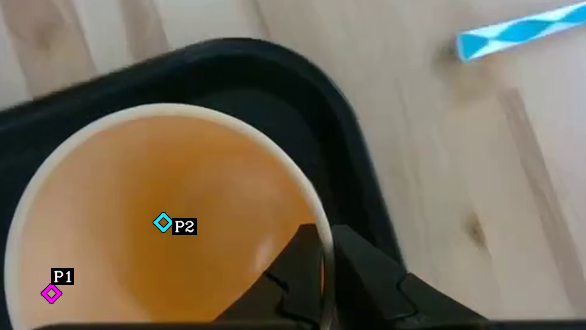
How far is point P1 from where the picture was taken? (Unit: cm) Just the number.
10.2

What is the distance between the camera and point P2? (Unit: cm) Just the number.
13.4

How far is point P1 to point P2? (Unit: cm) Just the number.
4.0

